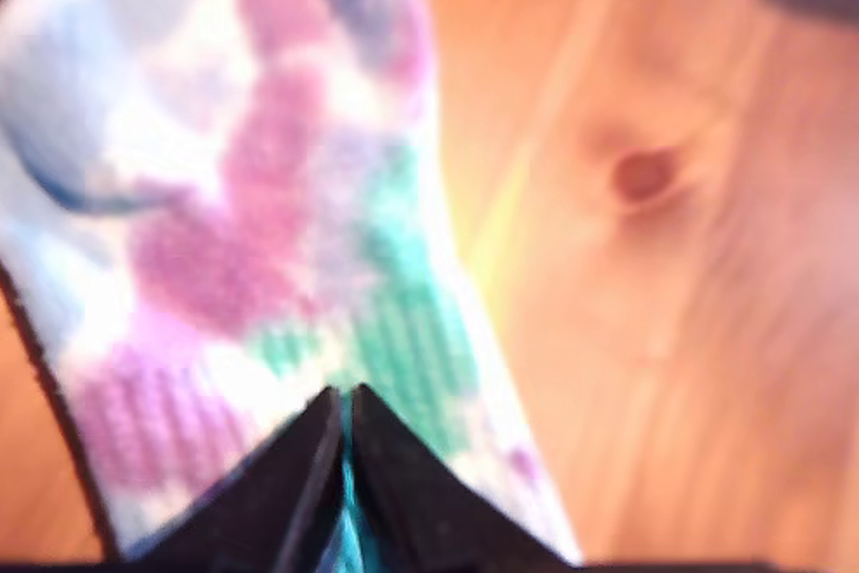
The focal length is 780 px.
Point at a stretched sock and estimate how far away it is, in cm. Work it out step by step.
Position in the image: (196, 125)
Opposite edges: (9, 276), (434, 160)
Size in pixels = √((434 − 9)² + (276 − 160)²) = 441 px
True size ≈ 8.1 cm
Distance from the camera = focal length × true size / size in pixels = 780 × 8.1 / 441 = 14.3 cm
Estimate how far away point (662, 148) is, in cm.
17.4
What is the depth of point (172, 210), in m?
0.14
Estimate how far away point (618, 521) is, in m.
0.15
